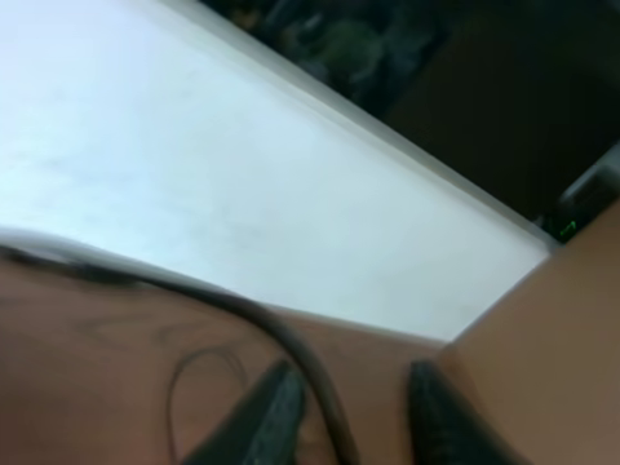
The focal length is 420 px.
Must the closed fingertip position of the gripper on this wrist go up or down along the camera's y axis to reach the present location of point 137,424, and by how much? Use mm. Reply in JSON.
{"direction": "down", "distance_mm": 182}

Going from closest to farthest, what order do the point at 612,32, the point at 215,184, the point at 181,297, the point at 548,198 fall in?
the point at 215,184, the point at 181,297, the point at 612,32, the point at 548,198

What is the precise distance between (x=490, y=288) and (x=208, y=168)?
759 mm

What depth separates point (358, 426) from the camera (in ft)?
2.243

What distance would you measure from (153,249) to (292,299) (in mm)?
276

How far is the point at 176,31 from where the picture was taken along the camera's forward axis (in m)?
0.457

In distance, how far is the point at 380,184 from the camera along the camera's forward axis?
0.677m

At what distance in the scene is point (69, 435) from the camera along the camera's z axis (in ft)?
1.455

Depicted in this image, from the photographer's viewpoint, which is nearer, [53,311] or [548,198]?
[53,311]

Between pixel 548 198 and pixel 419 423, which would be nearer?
pixel 419 423

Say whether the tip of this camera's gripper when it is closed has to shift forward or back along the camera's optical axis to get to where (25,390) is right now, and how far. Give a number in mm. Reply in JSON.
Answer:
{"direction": "forward", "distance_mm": 357}

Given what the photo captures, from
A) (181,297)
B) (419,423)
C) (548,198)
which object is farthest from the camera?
(548,198)

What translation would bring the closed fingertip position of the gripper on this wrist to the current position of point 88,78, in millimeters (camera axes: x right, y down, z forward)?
(-239, -196, 367)

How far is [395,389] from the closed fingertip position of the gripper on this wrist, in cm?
79.7

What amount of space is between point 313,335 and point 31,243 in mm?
460

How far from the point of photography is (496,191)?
86.3 cm

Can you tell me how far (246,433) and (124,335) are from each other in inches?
22.00

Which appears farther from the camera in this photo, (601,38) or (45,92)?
(601,38)

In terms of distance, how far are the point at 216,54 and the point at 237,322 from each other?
1.343 ft

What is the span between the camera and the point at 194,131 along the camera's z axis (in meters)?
0.531

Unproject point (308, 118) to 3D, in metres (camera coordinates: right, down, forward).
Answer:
(-0.001, -0.153, 0.565)

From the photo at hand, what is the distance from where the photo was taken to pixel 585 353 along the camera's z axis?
847mm

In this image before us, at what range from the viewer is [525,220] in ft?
2.968

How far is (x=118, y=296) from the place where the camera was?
60.3 cm

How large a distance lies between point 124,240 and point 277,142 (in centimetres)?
25.1

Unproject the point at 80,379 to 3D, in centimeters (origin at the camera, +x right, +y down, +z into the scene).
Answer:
(-25.4, 16.4, 49.2)

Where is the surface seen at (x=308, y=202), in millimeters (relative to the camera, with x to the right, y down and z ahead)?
(-1, -47, 657)
